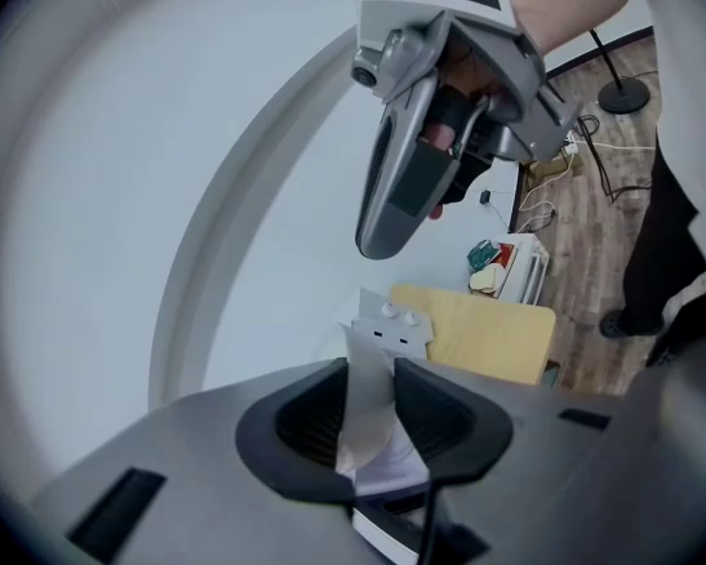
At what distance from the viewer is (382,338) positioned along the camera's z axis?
0.476 metres

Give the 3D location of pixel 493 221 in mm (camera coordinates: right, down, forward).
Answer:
(884, -376, 1005)

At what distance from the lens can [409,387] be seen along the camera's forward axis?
9.2cm

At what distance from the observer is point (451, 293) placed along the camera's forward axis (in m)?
0.543

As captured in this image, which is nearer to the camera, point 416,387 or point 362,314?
point 416,387

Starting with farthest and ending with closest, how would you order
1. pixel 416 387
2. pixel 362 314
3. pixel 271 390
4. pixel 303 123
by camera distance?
pixel 303 123, pixel 362 314, pixel 416 387, pixel 271 390

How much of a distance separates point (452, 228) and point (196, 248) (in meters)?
1.131

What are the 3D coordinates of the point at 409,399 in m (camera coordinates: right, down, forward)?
(0.028, 0.061, 0.091)

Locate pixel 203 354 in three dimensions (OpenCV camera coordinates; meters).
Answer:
(-0.601, 0.295, 0.675)

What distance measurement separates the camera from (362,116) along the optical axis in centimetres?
71.2

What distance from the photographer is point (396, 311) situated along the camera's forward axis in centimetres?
47.7

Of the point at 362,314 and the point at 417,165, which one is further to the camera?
the point at 362,314

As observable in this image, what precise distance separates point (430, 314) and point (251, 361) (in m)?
0.708

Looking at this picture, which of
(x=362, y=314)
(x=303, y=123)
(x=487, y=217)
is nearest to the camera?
(x=362, y=314)

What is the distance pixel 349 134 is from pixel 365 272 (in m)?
0.617

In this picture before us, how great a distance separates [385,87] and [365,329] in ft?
1.450

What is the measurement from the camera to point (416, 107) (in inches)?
2.48

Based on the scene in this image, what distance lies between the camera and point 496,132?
0.278 ft

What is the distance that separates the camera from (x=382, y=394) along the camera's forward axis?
0.343ft

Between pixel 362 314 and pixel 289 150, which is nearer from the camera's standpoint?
pixel 362 314

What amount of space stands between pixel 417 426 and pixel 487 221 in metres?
1.280

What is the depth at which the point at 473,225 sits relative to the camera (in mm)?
957

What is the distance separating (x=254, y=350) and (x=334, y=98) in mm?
1141
